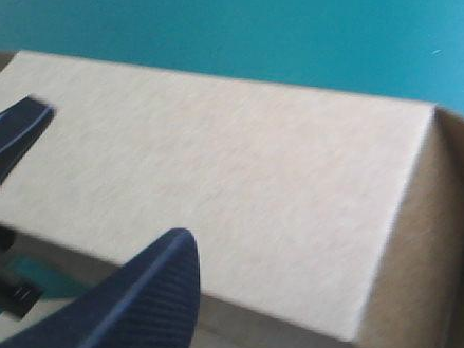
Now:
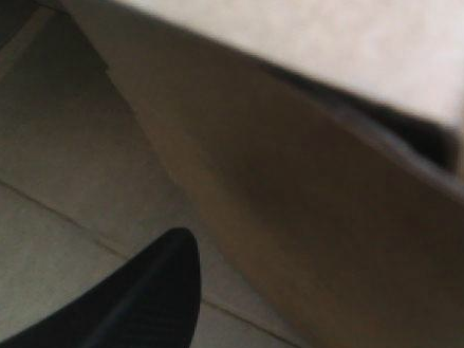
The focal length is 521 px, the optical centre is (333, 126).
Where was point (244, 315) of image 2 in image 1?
out of view
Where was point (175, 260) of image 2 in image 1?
on the gripper
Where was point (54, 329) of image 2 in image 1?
on the gripper
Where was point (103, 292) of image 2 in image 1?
on the gripper
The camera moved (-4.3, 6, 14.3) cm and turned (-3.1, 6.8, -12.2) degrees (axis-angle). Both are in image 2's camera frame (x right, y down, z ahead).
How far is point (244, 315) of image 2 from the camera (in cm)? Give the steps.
In image 1: out of view, so can't triangulate
Depth: about 21.6 cm
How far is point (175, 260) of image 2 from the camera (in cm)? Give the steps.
In image 1: it moves with the camera, so can't triangulate
Depth: about 10.5 cm
